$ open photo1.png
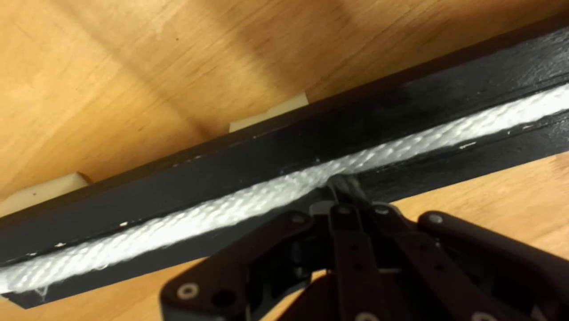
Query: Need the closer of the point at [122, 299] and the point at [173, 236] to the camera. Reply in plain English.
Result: the point at [173, 236]
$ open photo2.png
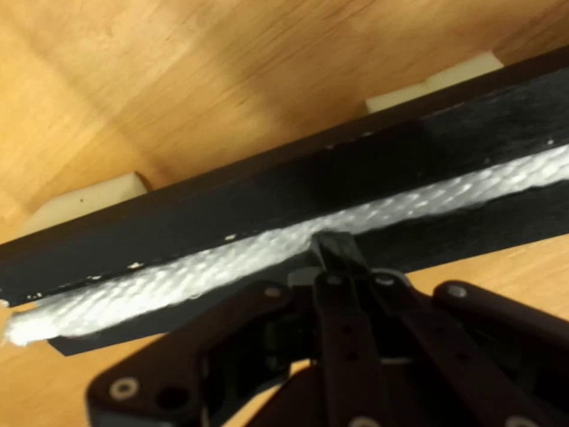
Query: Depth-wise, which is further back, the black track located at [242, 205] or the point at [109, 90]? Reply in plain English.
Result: Farther: the point at [109, 90]
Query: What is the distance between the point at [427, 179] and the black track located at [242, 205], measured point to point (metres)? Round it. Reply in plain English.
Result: ~0.06 meters
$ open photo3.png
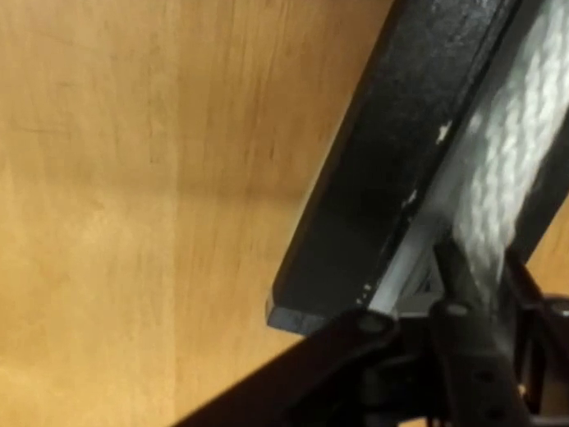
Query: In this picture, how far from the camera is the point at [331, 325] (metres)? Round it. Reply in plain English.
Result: Depth: 0.12 meters.
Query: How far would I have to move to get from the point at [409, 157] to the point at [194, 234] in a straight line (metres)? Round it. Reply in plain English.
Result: Estimated: 0.10 meters.
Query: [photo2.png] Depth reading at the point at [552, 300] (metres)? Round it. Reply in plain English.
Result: Depth: 0.26 meters.
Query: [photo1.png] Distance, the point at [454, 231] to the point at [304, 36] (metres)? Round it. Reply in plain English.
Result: I'd say 0.13 meters.
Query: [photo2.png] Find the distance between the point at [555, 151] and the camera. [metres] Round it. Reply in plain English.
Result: Around 0.15 meters.
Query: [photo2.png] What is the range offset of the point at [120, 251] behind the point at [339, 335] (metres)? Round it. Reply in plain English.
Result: I'd say 0.08 meters.
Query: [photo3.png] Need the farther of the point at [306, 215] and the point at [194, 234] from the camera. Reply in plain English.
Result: The point at [194, 234].
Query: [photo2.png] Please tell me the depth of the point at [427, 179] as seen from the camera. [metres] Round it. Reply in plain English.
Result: I'd say 0.15 meters.
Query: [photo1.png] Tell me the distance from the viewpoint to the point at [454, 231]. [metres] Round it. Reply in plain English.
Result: Maybe 0.11 meters.
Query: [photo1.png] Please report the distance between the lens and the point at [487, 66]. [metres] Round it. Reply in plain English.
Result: Maybe 0.14 meters.
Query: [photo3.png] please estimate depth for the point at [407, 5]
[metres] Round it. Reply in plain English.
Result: Roughly 0.14 meters.
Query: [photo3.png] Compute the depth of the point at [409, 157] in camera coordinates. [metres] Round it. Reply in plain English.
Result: 0.16 meters, roughly.
